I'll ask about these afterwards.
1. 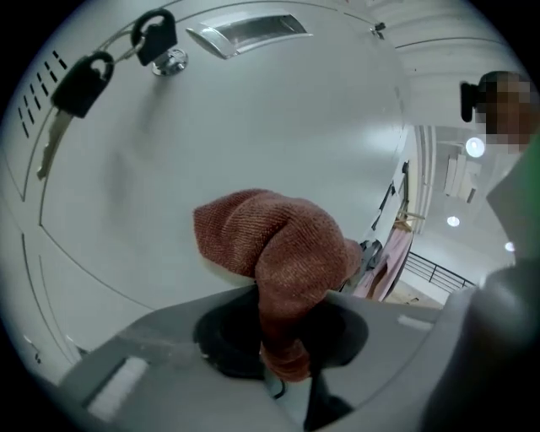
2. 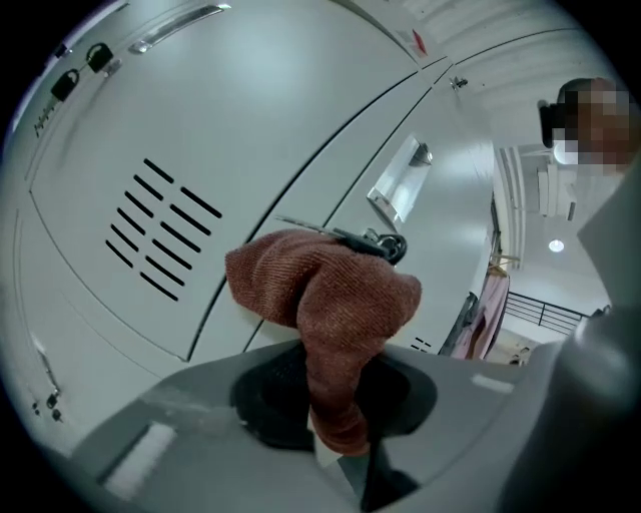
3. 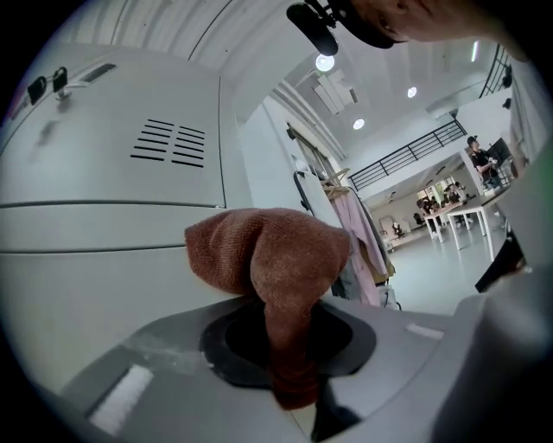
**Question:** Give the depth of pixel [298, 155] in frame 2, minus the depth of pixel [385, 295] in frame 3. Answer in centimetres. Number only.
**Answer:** -90.6

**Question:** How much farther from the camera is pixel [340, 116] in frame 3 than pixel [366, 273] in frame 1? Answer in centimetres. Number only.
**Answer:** 283.7

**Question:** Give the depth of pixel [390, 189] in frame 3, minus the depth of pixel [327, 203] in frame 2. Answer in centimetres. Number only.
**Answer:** 399.1

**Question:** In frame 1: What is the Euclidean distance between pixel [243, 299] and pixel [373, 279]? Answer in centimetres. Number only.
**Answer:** 92.2

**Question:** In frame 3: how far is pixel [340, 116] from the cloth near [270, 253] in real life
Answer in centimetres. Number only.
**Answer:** 549.6

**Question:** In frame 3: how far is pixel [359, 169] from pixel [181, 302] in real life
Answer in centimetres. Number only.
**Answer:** 620.9

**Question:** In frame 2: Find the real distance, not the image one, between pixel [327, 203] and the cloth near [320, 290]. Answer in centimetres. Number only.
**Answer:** 5.8

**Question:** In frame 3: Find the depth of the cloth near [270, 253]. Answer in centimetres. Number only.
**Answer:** 6.9

